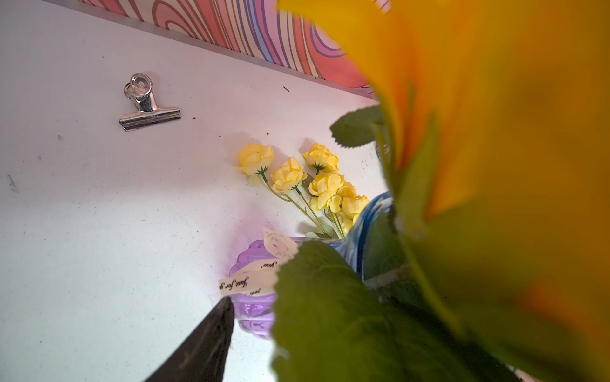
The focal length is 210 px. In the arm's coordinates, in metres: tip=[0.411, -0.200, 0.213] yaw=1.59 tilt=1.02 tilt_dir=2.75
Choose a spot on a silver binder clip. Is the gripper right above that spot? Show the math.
Silver binder clip: pixel (151, 114)
Spot straight below the gripper: (210, 298)
Error right in the picture ≈ -0.107 m
Error up in the picture ≈ 0.196 m
Picture right, in the arm's axes = (cos(yaw), sin(yaw)) = (cos(1.59), sin(1.59)) = (-0.019, 1.000)
Picture up, in the arm's axes = (-sin(yaw), cos(yaw)) = (-1.000, -0.019)
Move = error right × picture right + error up × picture up = -0.107 × (-0.019, 1.000) + 0.196 × (-1.000, -0.019) = (-0.194, -0.111) m
Goal = tip + move = (0.411, -0.200) + (-0.194, -0.111) = (0.217, -0.311) m
Length of the move = √((-0.194)² + (-0.111)²) = 0.224 m
Lined up (within 0.02 m)? 0.224 ≥ 0.02, so no
